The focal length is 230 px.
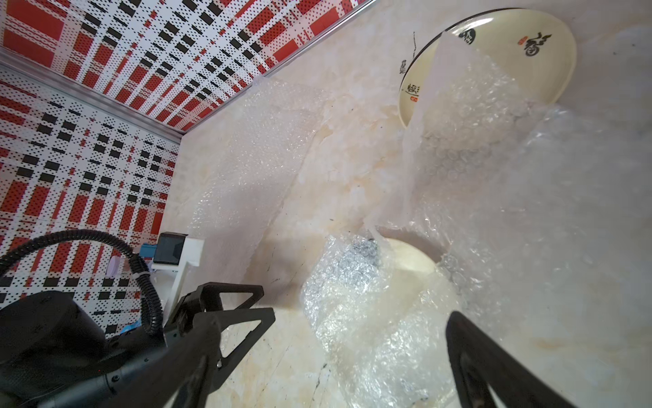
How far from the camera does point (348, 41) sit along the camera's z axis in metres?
0.409

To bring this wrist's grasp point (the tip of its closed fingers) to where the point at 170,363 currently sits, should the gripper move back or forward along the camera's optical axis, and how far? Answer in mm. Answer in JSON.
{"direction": "back", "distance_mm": 25}

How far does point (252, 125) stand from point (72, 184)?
0.524m

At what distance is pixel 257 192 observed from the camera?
433 millimetres

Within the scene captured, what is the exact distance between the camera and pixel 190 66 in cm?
58.2

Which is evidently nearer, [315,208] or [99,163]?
[315,208]

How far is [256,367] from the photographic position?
32.6 cm

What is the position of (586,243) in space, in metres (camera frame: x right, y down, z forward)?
(0.200, 0.031, 0.176)

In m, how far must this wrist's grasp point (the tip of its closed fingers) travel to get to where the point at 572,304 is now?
0.200

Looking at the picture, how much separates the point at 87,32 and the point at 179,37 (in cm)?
19.6

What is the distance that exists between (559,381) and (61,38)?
95.8cm

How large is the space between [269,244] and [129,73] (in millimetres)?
614

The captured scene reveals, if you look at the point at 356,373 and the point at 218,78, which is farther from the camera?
the point at 218,78

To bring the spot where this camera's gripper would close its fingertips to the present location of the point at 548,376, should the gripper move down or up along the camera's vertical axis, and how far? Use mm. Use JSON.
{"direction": "down", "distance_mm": 71}

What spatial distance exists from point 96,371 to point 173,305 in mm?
74

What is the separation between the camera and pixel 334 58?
0.417m

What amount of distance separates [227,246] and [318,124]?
0.276m

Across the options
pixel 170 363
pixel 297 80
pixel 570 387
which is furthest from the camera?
pixel 297 80

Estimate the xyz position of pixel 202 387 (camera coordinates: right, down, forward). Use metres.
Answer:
(-0.047, 0.065, 0.085)

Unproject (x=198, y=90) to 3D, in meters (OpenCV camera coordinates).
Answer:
(-0.372, -0.294, 0.655)

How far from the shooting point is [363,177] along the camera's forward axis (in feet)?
1.010

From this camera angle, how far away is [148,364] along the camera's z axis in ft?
0.759

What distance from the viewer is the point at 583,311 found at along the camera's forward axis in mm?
168

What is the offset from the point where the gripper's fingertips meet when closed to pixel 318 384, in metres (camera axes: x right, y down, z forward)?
(-0.011, 0.151, 0.172)

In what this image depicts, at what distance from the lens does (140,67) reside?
58.5 cm

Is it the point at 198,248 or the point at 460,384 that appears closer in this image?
the point at 460,384

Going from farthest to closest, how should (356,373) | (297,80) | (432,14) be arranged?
1. (297,80)
2. (432,14)
3. (356,373)
